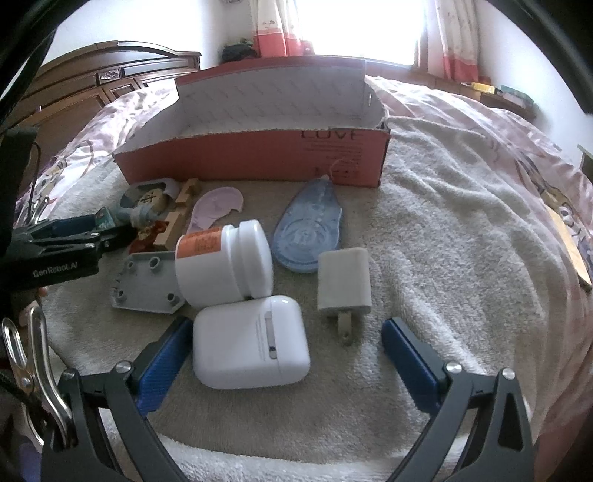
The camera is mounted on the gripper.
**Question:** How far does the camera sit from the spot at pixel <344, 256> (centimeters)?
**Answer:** 11.1

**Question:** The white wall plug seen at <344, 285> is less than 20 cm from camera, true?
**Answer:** yes

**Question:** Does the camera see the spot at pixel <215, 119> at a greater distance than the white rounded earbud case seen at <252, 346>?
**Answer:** yes

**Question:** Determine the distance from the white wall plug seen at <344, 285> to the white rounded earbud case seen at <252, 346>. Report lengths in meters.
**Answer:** 0.050

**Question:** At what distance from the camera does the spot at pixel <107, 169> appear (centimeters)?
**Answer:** 26.4

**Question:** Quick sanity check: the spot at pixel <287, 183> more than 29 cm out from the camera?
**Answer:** no

